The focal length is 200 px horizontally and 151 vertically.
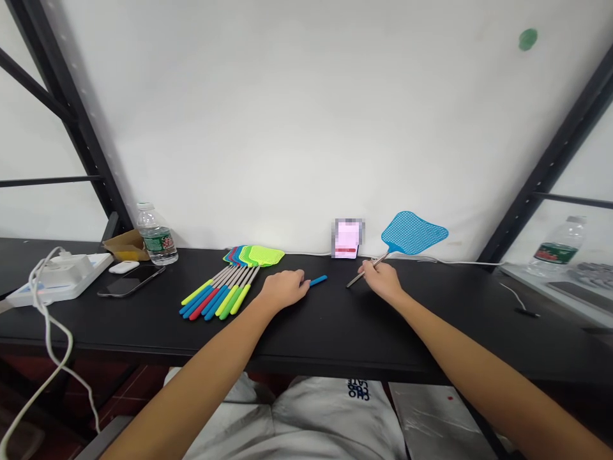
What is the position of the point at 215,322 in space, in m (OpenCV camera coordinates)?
(-0.167, 0.224, 0.368)

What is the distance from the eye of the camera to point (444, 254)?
2.118 feet

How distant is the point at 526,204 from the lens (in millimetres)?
540

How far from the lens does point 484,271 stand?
0.632m

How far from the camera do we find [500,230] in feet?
1.936

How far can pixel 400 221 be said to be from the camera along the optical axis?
1.319 ft

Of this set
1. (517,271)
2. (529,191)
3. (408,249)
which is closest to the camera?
(408,249)

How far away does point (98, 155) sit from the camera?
1.694 ft

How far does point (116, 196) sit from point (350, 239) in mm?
689

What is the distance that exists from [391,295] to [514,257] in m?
0.557

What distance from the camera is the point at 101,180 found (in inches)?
21.10

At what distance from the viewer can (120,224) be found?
600 millimetres

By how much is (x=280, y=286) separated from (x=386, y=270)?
214 mm

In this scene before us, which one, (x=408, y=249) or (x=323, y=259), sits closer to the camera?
(x=408, y=249)

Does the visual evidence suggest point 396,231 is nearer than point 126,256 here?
Yes

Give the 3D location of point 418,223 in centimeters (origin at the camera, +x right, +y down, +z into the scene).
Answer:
(21.3, -1.5, 39.0)

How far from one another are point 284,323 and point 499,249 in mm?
679

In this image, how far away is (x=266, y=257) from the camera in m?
0.587

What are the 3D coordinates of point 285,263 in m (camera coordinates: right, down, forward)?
(-0.061, 0.130, 0.594)

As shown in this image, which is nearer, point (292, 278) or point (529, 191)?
point (292, 278)

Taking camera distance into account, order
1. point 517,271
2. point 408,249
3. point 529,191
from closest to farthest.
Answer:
point 408,249 < point 529,191 < point 517,271

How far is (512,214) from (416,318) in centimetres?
51.3

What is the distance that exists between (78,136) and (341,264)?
79.1cm
